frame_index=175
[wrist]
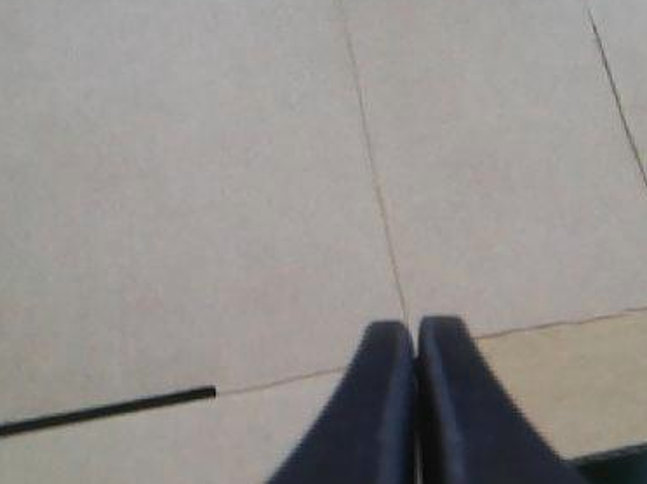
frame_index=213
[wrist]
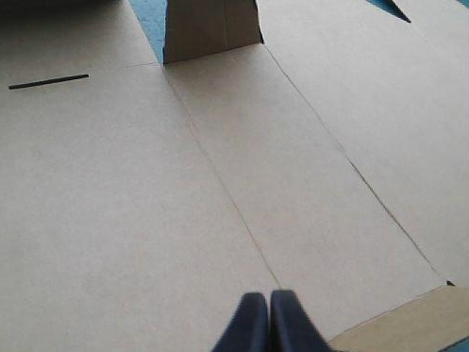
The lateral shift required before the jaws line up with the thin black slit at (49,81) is 7 inches left.
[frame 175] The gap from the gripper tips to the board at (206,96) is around 9 inches.
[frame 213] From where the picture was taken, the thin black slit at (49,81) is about 15 inches away.
